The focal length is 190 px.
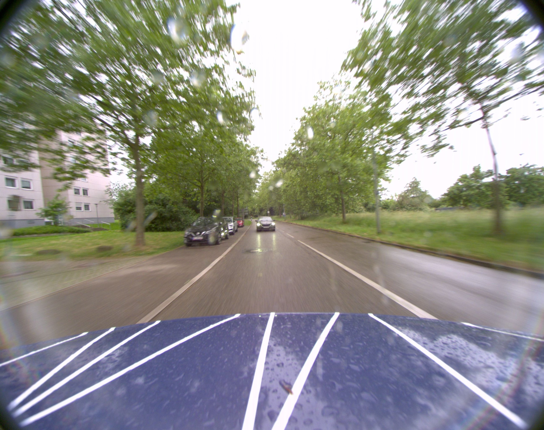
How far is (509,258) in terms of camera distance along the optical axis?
524 cm

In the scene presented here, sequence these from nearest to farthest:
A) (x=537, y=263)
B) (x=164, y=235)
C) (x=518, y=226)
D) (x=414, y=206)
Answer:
(x=537, y=263)
(x=518, y=226)
(x=164, y=235)
(x=414, y=206)

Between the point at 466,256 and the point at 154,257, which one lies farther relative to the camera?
the point at 154,257

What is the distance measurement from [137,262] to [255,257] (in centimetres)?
459

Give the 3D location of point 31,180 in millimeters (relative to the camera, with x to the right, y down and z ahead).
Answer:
(-31803, -4811, 25115)

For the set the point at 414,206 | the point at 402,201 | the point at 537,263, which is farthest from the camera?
the point at 402,201

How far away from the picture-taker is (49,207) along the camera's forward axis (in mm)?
27607

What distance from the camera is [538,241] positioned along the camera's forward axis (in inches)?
241

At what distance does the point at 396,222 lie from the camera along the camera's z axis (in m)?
12.1

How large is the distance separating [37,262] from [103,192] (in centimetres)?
3773

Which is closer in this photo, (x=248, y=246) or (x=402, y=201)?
(x=248, y=246)

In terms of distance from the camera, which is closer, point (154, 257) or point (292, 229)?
point (154, 257)

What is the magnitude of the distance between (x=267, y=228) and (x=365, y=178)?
31.0 ft

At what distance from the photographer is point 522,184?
3125 cm

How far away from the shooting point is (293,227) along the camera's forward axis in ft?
76.7

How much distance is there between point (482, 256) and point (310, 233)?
10363mm

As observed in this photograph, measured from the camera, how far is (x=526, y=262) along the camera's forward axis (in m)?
4.70

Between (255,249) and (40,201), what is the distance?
115 ft

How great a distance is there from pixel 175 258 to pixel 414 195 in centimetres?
6717

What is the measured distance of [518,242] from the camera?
6.31 m

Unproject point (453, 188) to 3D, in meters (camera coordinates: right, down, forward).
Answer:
(31.29, -5.00, 33.11)

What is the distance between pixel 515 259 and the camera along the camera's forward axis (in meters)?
5.17

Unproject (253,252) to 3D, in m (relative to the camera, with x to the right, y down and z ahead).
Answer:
(-0.89, 1.63, 8.71)
